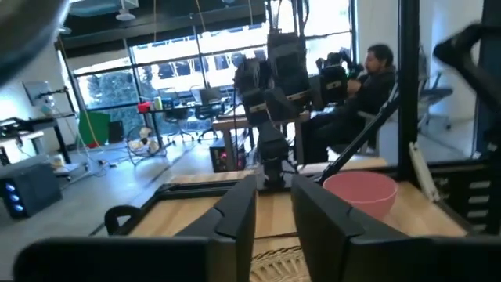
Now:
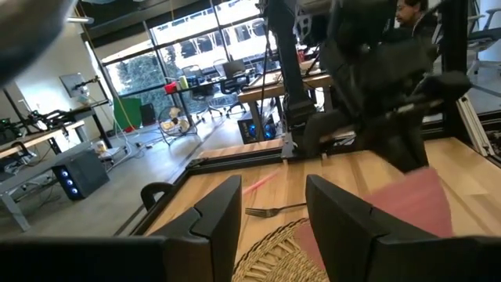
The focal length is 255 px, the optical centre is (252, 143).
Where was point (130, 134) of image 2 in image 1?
[93, 150]
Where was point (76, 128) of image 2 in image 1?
[33, 139]
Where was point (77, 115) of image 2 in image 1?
[36, 125]
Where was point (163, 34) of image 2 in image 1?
[142, 54]
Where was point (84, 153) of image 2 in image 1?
[37, 167]
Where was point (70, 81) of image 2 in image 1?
[34, 88]
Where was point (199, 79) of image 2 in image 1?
[174, 102]
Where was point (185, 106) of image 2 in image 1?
[156, 127]
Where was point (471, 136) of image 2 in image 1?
[421, 182]
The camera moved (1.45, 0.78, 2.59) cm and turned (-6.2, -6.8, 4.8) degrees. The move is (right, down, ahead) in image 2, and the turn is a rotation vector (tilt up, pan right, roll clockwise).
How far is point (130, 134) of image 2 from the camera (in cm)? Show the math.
Same point in image 1: (93, 150)
Lens distortion: small
Corrected for the turn = (93, 150) rotated by (6.2, 6.8, -4.8) degrees = (132, 134)
Shift in x = 132 - 130 = 2 px, too small to triangulate
Depth by eye ≈ 466.9 cm
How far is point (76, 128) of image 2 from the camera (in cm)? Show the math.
Same point in image 1: (33, 139)
Lens distortion: small
Corrected for the turn = (33, 139) rotated by (6.2, 6.8, -4.8) degrees = (80, 128)
Shift in x = 80 - 76 = 4 px, too small to triangulate
Depth by eye ≈ 340.0 cm
